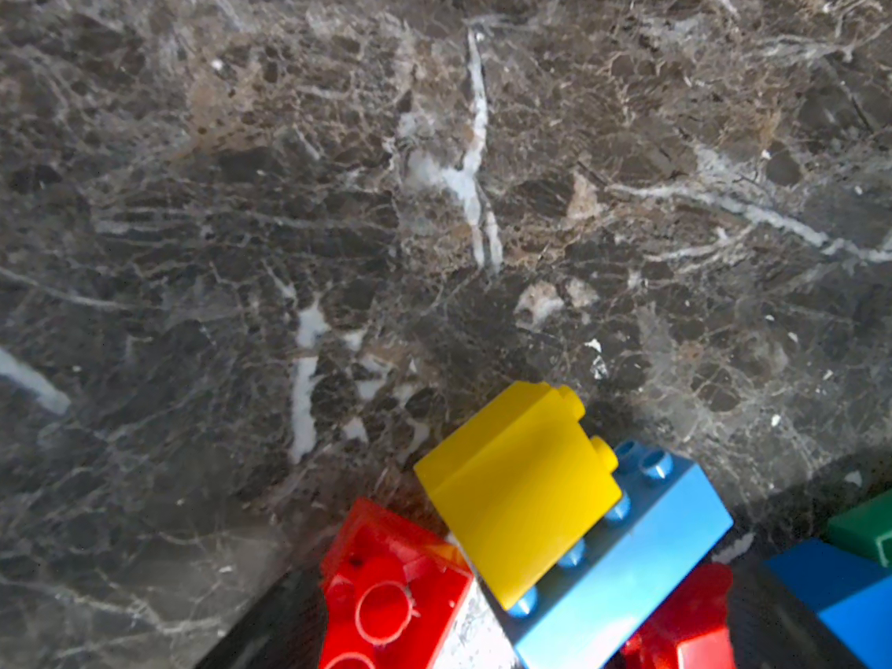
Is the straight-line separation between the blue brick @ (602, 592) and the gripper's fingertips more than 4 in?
no
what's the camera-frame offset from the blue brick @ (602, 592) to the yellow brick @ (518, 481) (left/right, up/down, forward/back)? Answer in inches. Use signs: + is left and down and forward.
[+0.8, -1.1, -0.2]
